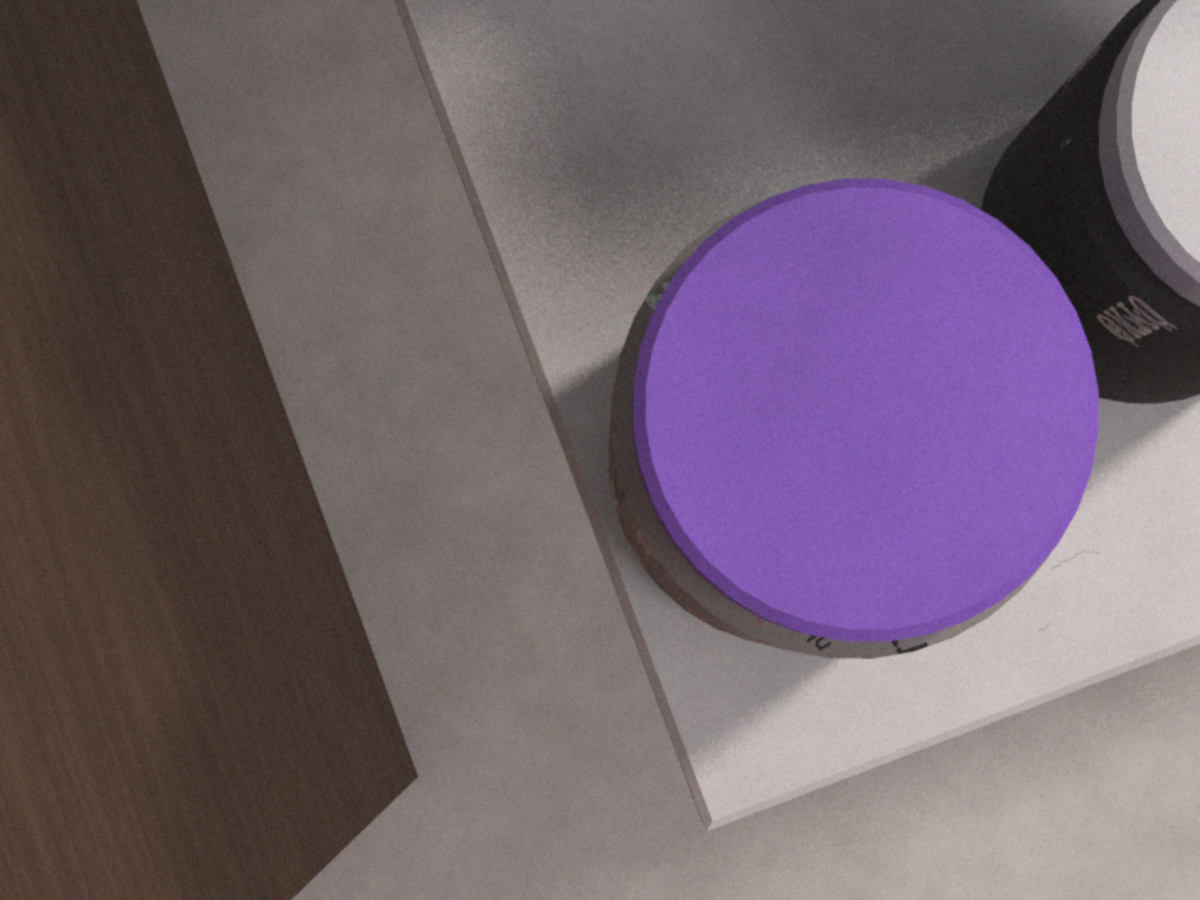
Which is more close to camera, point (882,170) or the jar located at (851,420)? Looks like the jar located at (851,420).
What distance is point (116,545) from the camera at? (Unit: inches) The depth is 25.4 in.
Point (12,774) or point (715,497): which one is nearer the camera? The closer one is point (715,497).
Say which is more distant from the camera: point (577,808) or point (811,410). Point (577,808) is the more distant one.
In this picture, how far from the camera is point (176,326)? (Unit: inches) It's about 36.8 in away.
